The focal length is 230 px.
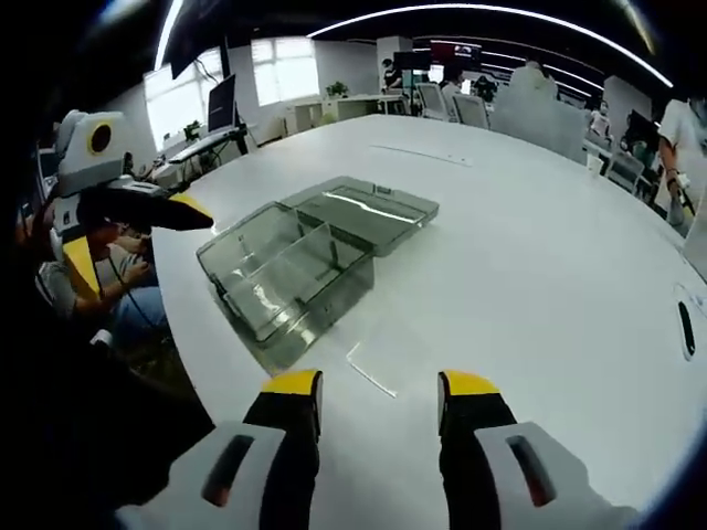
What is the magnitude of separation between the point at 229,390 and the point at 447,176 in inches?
18.09

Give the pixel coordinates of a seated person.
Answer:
(104, 293)

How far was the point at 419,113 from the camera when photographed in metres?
3.53

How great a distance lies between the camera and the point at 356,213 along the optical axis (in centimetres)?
27.6

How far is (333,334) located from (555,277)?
245 millimetres

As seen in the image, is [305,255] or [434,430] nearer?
[434,430]

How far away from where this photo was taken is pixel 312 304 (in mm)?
151

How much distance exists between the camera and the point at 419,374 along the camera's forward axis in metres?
0.15

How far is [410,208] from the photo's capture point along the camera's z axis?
0.912ft

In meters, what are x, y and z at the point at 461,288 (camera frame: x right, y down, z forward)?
(0.085, 0.018, 0.209)

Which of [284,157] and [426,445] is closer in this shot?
[426,445]

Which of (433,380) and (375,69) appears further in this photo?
(375,69)

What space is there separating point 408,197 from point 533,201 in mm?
249

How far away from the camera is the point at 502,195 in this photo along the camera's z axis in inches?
13.53

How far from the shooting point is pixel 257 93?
133.34 inches

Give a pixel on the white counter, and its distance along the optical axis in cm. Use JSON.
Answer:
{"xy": [530, 287], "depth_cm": 20.0}

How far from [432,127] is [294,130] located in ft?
14.67

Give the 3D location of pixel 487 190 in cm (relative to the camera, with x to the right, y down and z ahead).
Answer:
(20.4, -13.9, 35.7)

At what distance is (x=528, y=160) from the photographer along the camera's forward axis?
1.727ft
